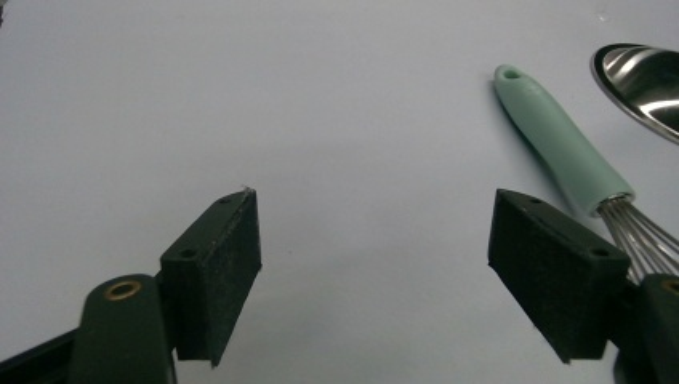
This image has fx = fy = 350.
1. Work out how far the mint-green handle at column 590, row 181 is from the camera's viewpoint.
170 mm.
